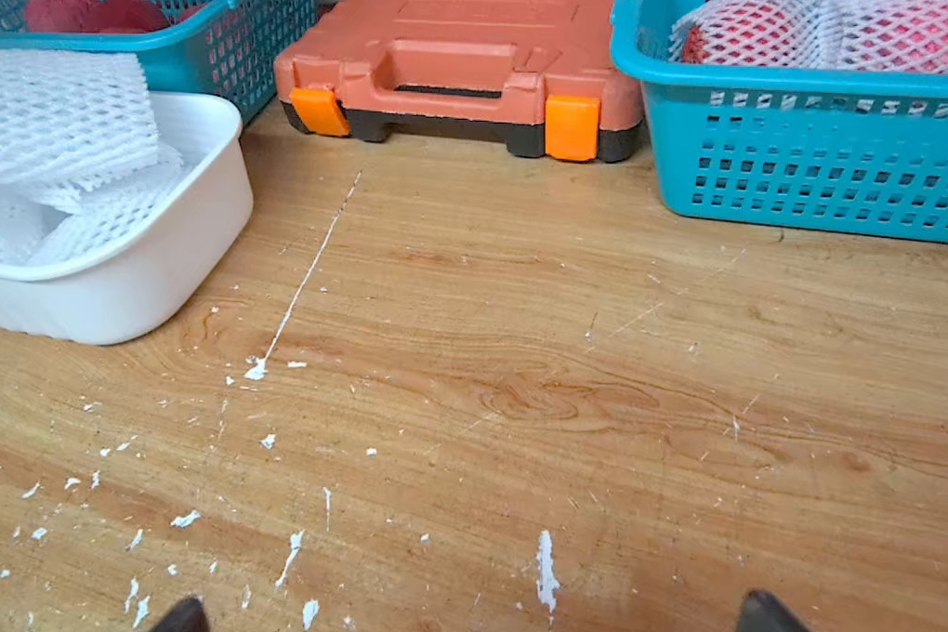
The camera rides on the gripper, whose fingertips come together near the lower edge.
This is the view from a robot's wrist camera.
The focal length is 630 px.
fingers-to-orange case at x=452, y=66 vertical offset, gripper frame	10 millimeters up
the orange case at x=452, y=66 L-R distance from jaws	21 millimeters to the left
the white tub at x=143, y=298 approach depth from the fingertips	228 millimeters
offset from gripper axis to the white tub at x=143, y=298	180 millimeters to the left, then 73 millimeters down
